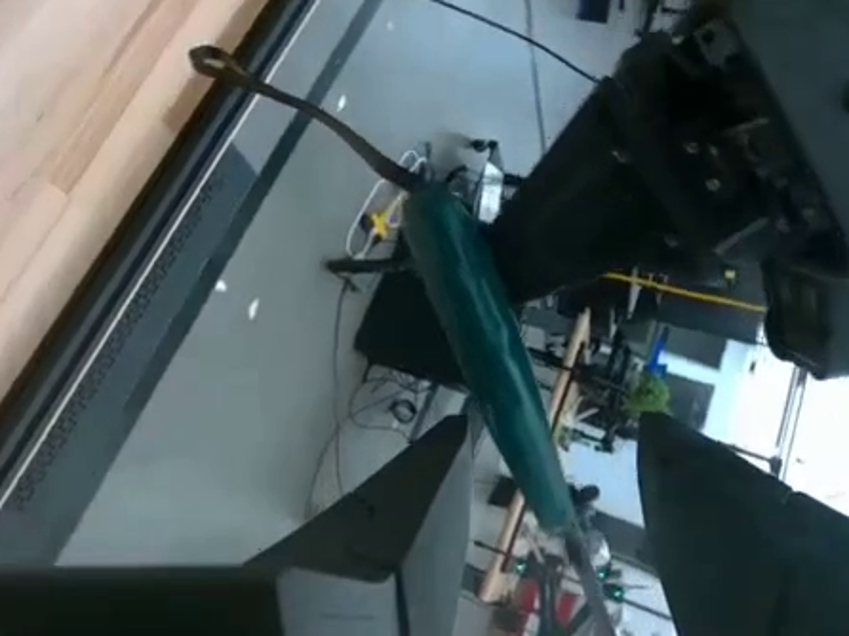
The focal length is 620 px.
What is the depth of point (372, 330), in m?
2.508
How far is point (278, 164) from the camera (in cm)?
179.1
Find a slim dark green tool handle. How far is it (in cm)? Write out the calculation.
Position in the image: (448, 244)
Endpoints: (422, 188), (567, 528)
Apparent size = sqrt((567 - 422)**2 + (528 - 188)**2) = 370 px
True size ~ 9.8 cm
Depth = focal length * true size / apparent size = 620 * 9.8 / 370 = 16.4 cm
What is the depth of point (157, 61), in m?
0.388
